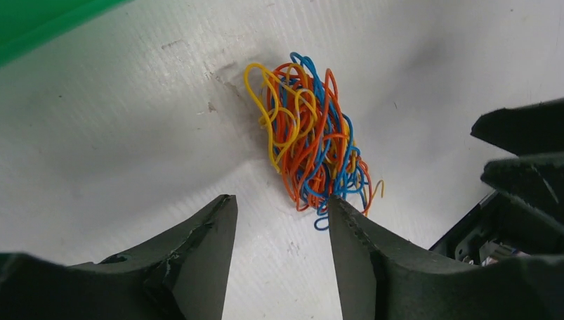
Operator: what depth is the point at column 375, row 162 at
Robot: ~23.8 centimeters
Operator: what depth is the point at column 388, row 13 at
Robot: ~20.6 centimeters
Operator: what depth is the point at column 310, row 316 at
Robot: ~24.9 centimeters
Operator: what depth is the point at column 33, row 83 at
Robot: ~12.6 centimeters
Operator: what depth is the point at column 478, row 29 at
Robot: ~25.6 centimeters
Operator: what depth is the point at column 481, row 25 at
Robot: ~25.6 centimeters
